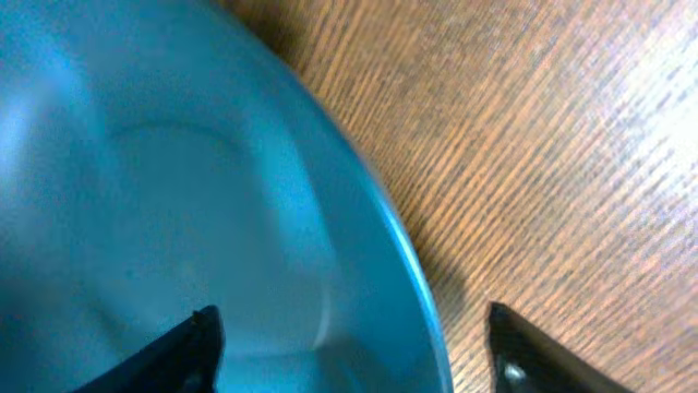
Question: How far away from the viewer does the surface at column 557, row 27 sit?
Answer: 3.3 inches

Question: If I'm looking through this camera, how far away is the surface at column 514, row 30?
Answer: 3.4 inches

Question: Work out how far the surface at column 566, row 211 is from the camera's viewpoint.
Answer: 3.7 inches

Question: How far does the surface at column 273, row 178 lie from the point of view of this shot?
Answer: 4.2 inches

